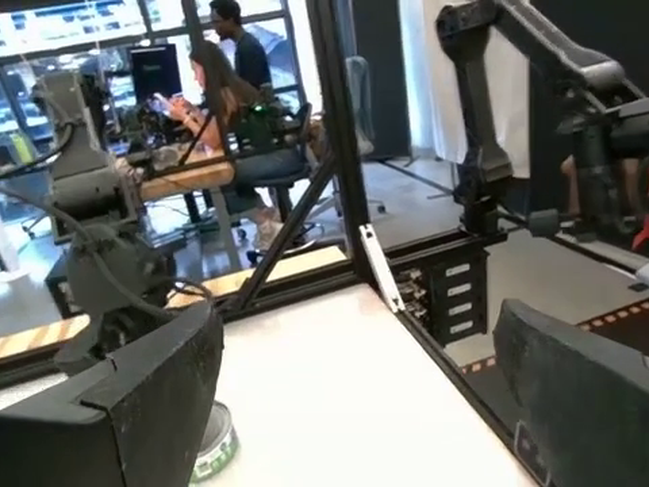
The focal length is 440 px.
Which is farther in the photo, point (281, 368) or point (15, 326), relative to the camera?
point (15, 326)

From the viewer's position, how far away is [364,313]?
27.22 inches

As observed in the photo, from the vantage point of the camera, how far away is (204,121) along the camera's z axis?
2.079 metres

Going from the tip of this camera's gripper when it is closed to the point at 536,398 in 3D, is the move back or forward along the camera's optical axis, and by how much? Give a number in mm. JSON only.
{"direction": "back", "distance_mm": 20}

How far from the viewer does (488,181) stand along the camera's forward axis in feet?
2.443

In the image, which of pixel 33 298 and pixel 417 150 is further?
pixel 417 150

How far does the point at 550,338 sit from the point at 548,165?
2.897 m

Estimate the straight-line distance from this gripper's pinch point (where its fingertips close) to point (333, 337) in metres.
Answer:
0.548

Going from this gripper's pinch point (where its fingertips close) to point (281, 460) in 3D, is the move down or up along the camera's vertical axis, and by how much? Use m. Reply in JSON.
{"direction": "down", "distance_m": 0.211}

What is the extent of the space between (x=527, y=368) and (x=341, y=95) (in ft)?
2.000

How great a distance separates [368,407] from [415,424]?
2.30 inches

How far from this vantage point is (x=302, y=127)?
2.244 metres

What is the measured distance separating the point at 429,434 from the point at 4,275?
3.832 m

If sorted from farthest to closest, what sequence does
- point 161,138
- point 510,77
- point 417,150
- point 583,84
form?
point 417,150
point 510,77
point 161,138
point 583,84

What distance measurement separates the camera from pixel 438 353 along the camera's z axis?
57.3 centimetres

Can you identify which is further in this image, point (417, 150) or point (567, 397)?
point (417, 150)

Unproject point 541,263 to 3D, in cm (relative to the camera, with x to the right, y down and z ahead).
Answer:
(121.7, 11.1, 245.9)

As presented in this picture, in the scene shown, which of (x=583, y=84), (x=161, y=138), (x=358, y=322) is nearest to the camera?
(x=583, y=84)

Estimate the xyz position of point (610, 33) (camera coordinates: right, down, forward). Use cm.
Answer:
(133.5, -98.1, 204.8)

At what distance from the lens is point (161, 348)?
77mm

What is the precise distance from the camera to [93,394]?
61 millimetres

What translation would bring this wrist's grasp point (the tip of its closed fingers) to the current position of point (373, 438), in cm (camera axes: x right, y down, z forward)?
(4.5, 19.0, 35.8)

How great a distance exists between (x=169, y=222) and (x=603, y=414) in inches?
129.32

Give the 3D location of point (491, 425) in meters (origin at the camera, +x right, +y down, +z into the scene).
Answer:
(0.173, 0.189, 0.452)

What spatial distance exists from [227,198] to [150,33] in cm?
239.2

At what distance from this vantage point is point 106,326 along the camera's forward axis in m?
0.397

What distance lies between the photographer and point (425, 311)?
835 mm
